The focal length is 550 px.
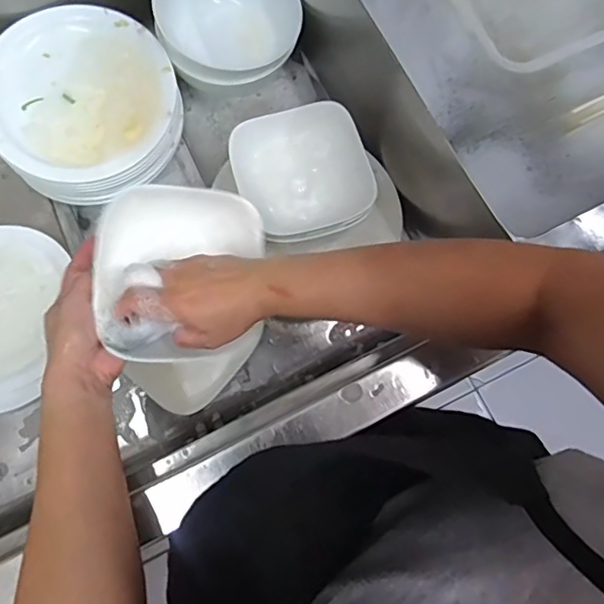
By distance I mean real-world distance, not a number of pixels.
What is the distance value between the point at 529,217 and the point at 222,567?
1.561ft

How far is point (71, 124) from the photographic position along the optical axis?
1.992 feet

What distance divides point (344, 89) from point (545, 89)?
0.235 metres

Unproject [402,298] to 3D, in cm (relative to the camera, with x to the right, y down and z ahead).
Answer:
(6.6, -0.7, 38.9)

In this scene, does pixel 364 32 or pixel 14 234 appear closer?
pixel 364 32

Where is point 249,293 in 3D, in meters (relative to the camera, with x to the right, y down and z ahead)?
(-0.044, -0.011, 0.429)

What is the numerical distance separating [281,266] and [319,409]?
111 millimetres

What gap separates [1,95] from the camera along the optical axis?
582 millimetres

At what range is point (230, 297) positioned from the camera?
0.429 meters

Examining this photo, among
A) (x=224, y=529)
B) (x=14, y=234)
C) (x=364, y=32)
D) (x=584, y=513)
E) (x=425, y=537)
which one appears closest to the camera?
(x=584, y=513)

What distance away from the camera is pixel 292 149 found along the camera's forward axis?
0.632 m

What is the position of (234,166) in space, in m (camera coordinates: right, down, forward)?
(-0.078, -0.155, 0.594)

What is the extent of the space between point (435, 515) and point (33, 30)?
0.657 meters

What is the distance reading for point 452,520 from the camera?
0.269 meters

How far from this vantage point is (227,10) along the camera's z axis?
66.9 centimetres

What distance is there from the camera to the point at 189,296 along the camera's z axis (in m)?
0.423

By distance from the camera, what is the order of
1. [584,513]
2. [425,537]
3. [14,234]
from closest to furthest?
[584,513], [425,537], [14,234]

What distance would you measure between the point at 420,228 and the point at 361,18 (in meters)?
0.257

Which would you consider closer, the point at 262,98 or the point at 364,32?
the point at 364,32

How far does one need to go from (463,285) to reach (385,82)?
1.044ft

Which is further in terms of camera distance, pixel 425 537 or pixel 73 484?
pixel 73 484

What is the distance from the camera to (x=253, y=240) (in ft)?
1.657

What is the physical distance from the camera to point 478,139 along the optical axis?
0.630 meters
